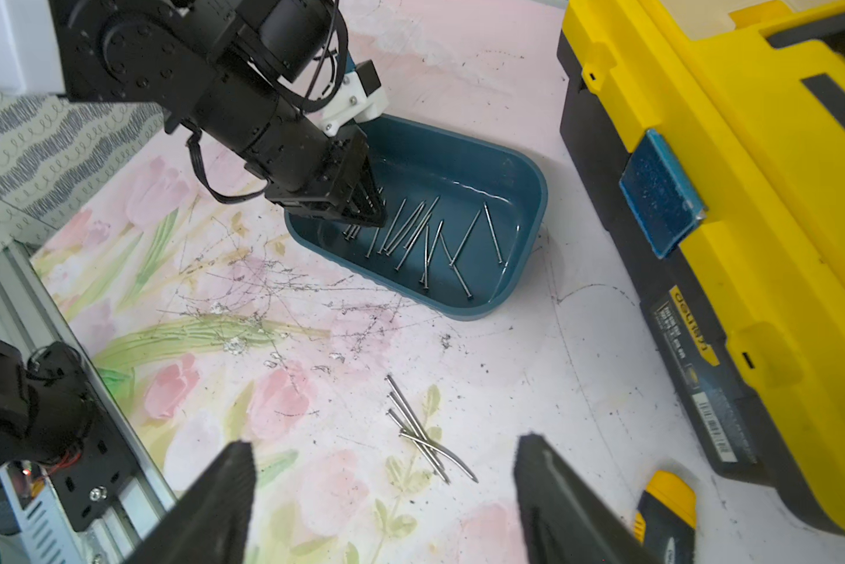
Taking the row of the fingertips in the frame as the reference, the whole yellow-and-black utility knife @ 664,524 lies below it.
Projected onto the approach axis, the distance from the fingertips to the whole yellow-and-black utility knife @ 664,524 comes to 0.100 metres.
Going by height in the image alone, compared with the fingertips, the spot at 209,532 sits lower.
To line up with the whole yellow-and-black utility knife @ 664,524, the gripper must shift right.
